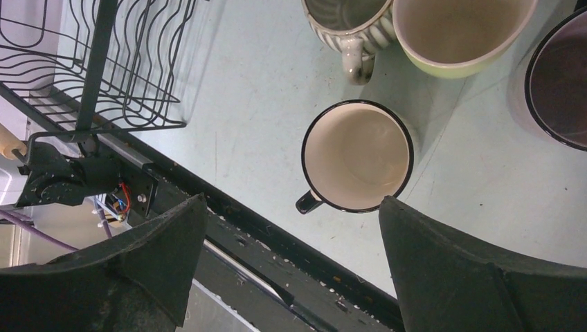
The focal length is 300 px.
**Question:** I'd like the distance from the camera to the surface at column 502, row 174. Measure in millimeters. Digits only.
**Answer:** 270

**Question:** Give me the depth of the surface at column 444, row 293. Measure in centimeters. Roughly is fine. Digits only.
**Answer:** 8

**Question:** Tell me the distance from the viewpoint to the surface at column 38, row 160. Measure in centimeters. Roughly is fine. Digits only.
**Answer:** 38

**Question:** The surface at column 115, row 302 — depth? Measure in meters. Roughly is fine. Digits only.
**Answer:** 0.07

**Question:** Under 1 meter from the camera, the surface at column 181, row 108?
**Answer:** yep

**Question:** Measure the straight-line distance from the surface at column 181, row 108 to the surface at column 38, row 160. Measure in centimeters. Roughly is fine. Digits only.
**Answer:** 19

